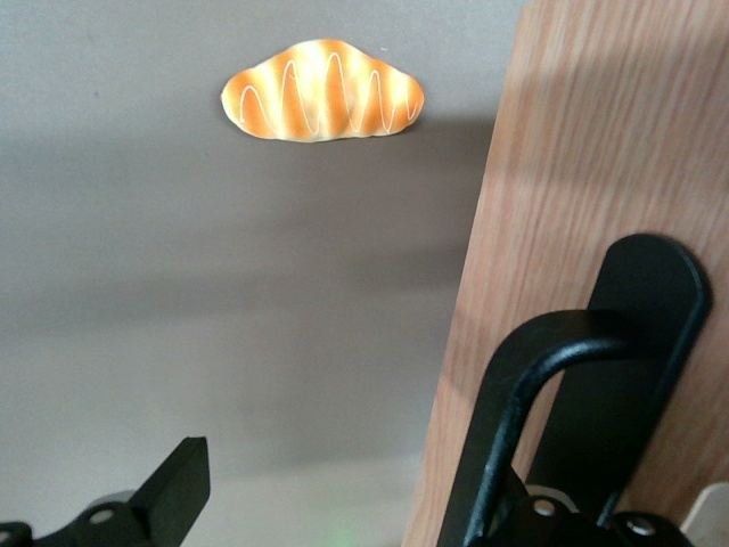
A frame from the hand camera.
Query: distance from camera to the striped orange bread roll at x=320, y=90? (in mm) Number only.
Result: 279
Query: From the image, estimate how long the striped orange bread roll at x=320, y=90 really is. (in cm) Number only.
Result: 13.1
